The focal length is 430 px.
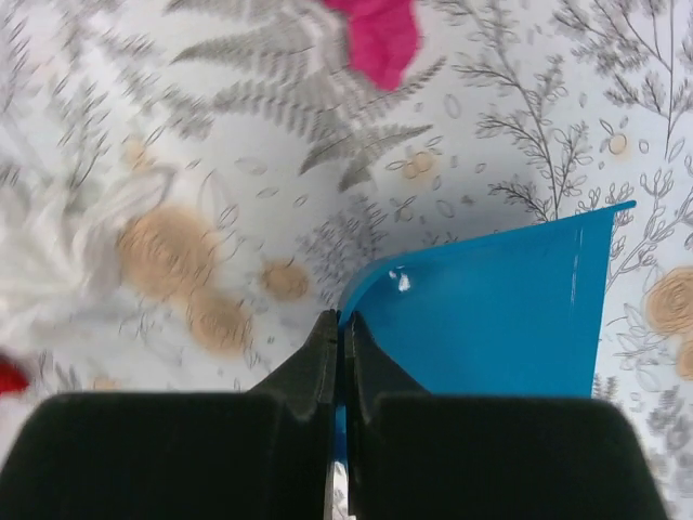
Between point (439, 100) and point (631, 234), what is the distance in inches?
4.76

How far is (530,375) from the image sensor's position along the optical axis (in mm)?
189

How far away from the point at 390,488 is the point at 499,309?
163mm

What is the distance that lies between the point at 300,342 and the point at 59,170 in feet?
0.43

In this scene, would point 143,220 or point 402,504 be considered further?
point 143,220

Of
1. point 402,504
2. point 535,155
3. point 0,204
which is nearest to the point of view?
point 402,504

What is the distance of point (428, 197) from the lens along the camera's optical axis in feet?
0.65

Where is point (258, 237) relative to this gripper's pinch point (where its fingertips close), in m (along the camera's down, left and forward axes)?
(-0.031, 0.039, 0.046)

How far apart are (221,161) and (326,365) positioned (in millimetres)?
122

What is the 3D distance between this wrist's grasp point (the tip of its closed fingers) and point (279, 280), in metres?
0.06

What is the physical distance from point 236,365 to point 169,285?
0.169ft

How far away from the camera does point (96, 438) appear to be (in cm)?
3.2

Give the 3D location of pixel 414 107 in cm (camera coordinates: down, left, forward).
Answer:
(-6.8, -2.9, 18.5)

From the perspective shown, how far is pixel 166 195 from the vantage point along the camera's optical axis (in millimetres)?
186

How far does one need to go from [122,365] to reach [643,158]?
27.1 centimetres

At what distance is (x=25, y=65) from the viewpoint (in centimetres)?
16.6

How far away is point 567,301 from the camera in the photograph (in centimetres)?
18.7

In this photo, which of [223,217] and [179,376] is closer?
[223,217]

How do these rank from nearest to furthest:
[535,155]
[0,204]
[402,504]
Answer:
[402,504]
[0,204]
[535,155]

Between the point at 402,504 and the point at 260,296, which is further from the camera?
the point at 260,296

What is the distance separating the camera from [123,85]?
171mm

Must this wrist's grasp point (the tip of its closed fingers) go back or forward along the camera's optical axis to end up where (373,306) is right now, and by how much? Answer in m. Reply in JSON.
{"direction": "forward", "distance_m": 0.022}

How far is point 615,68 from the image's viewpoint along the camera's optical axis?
18.8cm

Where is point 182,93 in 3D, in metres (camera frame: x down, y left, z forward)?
(-0.071, 0.068, 0.174)

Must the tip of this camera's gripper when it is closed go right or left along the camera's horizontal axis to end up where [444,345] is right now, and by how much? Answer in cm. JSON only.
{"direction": "right", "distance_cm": 4.2}

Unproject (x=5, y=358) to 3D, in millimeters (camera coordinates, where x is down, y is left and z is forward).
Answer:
(44, 162, 199)

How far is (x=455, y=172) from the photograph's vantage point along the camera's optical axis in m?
0.20
